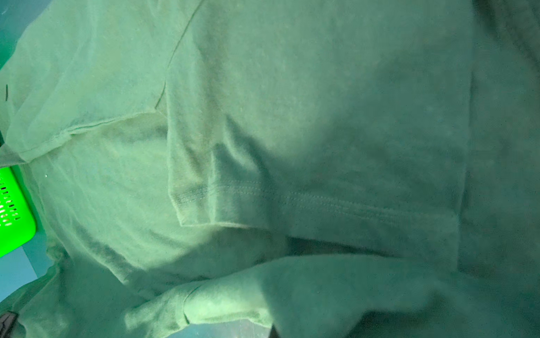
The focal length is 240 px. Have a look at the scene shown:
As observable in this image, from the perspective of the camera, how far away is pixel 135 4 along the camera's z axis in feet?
0.582

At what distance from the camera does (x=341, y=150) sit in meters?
0.127

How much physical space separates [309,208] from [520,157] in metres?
0.100

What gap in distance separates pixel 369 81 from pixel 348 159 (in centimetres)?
3.9

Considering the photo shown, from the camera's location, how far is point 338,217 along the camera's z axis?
0.447 feet

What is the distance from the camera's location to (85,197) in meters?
0.310

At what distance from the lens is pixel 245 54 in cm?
14.2

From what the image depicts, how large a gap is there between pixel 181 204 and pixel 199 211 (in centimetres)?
1.8

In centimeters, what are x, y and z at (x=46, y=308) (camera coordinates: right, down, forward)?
(-29.8, 17.6, 34.6)

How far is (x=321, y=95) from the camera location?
12.5 cm

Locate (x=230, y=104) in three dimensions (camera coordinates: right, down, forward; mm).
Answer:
(-24, -39, 154)

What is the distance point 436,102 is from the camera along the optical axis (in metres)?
0.099

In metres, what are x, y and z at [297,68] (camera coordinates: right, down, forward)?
(0.016, -0.052, 0.128)

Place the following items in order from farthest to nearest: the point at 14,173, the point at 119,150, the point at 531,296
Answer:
the point at 14,173 → the point at 119,150 → the point at 531,296

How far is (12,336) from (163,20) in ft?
1.369

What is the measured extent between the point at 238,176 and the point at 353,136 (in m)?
0.076

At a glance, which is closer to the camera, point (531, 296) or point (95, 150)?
point (531, 296)

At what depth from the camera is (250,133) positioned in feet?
0.501

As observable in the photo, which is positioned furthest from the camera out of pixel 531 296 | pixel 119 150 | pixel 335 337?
pixel 119 150

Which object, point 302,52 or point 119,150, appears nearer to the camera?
point 302,52

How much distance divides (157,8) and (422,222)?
20.7 cm

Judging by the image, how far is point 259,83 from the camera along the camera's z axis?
142 millimetres

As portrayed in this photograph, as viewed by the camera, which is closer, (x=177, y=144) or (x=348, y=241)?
(x=348, y=241)
